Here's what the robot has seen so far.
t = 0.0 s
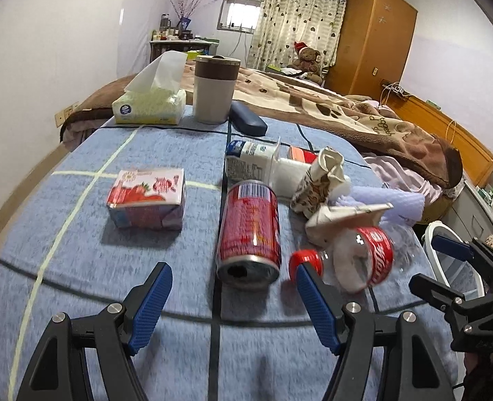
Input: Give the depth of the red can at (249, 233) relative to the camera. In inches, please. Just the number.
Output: 5.9
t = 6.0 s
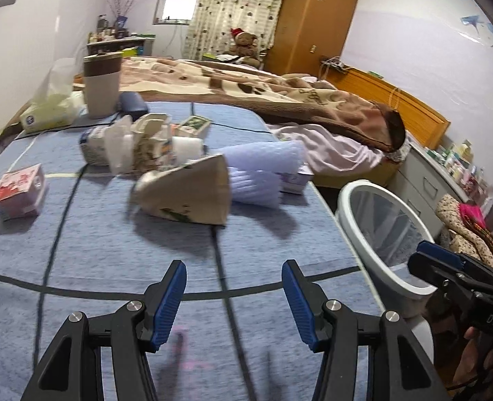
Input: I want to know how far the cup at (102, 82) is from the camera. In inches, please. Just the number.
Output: 11.3
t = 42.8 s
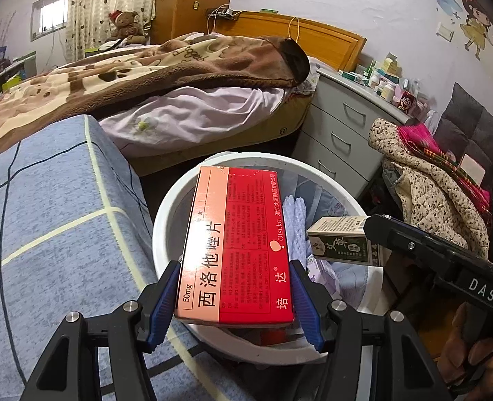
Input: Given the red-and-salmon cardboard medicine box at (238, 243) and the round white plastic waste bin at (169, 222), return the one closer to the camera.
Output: red-and-salmon cardboard medicine box
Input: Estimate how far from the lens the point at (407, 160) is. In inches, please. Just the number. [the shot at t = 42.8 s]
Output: 17.0
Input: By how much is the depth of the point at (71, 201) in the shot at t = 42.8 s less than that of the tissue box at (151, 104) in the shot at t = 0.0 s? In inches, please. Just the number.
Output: 6.2
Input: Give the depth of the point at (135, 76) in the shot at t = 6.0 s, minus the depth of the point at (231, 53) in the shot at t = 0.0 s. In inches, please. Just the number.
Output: -55.8
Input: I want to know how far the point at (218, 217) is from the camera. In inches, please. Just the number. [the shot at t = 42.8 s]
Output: 4.9
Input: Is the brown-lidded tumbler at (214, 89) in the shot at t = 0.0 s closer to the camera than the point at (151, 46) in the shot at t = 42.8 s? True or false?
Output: True
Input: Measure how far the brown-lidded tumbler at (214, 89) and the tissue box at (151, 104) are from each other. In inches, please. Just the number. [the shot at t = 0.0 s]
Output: 4.7
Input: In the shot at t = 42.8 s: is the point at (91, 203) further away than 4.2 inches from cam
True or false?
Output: True
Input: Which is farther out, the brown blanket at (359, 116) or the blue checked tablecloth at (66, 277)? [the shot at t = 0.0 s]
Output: brown blanket
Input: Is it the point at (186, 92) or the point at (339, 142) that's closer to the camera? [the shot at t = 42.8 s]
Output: point at (186, 92)
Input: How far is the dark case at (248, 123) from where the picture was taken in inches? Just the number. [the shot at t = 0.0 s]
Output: 15.0
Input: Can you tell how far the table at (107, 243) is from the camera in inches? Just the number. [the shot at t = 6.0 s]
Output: 6.2
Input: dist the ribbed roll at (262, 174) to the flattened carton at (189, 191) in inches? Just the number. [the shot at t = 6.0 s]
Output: 3.2
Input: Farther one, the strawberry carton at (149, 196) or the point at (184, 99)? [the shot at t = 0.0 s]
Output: point at (184, 99)
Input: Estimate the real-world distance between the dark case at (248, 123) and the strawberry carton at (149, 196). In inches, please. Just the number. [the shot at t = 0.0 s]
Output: 10.6
